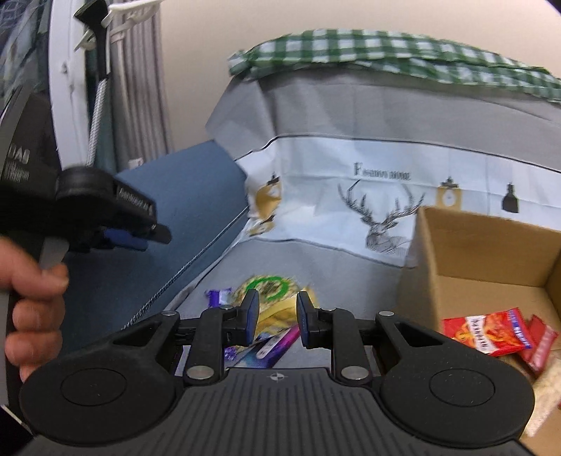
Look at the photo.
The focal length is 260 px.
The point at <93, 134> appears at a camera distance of 52.9 cm.
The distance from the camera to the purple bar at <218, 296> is 33.3 cm.
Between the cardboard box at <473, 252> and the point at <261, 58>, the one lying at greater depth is the point at <261, 58>.
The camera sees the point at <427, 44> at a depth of 40.5 cm.
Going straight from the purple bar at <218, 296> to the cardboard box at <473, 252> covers 35.7 cm.
